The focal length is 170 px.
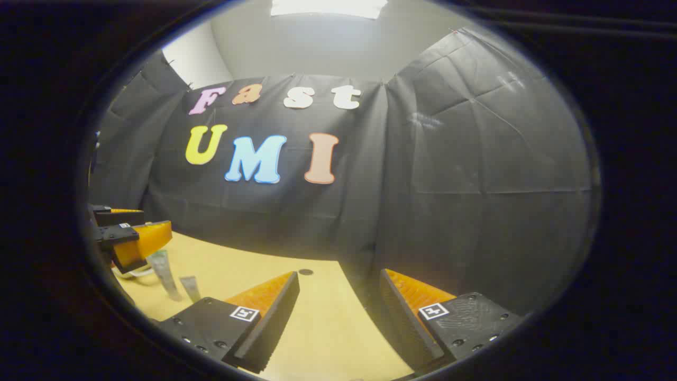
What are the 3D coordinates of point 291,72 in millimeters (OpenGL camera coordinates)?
(-386, 1121, -966)

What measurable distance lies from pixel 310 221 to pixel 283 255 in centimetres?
24.4

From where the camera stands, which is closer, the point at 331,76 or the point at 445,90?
the point at 445,90

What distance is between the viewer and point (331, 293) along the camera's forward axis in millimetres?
408

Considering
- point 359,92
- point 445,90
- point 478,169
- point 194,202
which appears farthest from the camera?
point 359,92

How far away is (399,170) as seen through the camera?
0.759m

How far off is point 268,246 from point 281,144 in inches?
23.92

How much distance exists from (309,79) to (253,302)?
1.377 meters

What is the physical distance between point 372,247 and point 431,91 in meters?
0.944

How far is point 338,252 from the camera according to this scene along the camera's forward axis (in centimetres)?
80.2

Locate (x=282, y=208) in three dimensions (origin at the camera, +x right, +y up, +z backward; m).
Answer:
(-0.281, -0.071, -0.796)

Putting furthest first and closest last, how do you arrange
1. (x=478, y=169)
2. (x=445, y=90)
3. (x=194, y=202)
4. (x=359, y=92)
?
(x=359, y=92)
(x=194, y=202)
(x=445, y=90)
(x=478, y=169)

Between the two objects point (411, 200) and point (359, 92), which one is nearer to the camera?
point (411, 200)

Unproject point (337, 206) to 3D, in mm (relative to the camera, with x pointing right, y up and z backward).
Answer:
(-10, -60, -838)

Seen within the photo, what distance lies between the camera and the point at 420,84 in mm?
628

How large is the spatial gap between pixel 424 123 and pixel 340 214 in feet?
2.097

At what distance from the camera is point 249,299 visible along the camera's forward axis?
0.081 metres

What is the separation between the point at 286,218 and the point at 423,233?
0.622 metres

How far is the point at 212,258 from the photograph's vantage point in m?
0.463

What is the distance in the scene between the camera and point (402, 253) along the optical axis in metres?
0.626

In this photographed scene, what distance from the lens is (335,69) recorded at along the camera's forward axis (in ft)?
3.389

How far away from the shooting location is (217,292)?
28.3 centimetres

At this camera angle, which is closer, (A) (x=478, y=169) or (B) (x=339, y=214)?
(A) (x=478, y=169)
